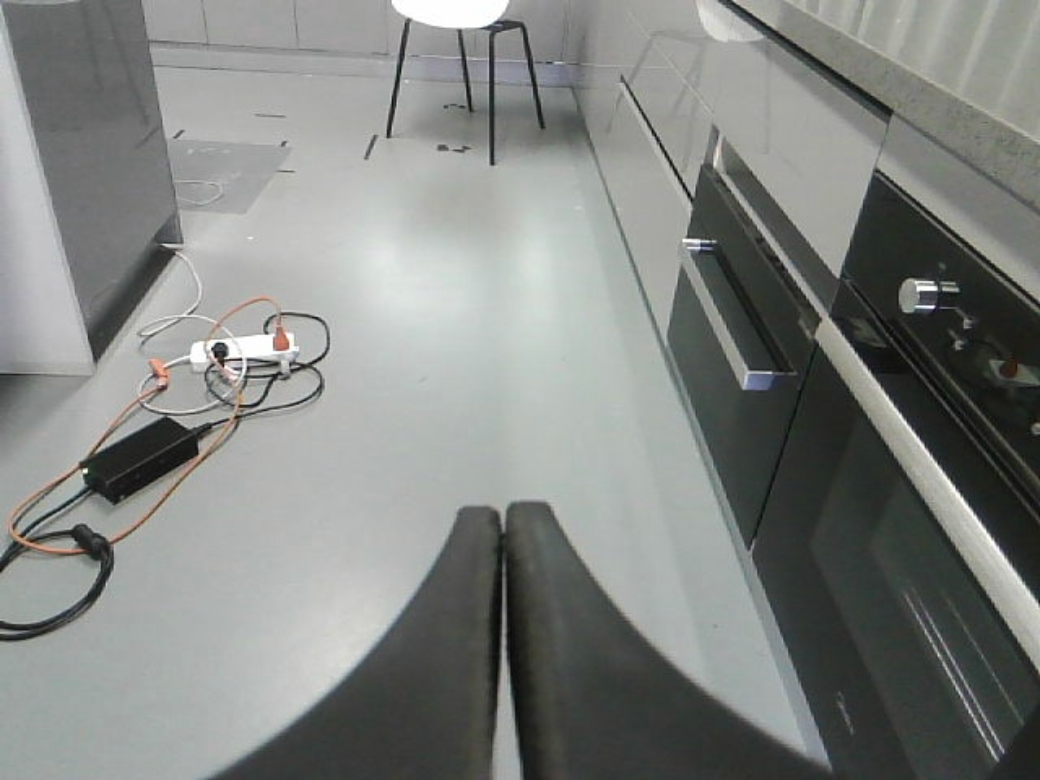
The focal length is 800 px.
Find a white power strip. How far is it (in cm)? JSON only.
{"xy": [236, 348], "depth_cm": 172.4}
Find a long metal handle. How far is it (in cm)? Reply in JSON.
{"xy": [720, 319], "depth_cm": 123.9}
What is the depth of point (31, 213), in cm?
148.2
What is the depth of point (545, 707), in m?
0.069
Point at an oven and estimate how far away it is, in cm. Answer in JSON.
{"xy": [910, 538], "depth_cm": 77.8}
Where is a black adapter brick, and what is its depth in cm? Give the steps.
Position in the image: (143, 457)
Edge pixels: (128, 435), (152, 480)
Apparent span = √((152 − 128)² + (480 − 435)²) = 51 px
Actual span ≈ 9.5 cm
Distance from the camera = focal length × actual span ÷ apparent span = 800 × 9.5 ÷ 51 = 149.0 cm
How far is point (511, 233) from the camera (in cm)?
240.9
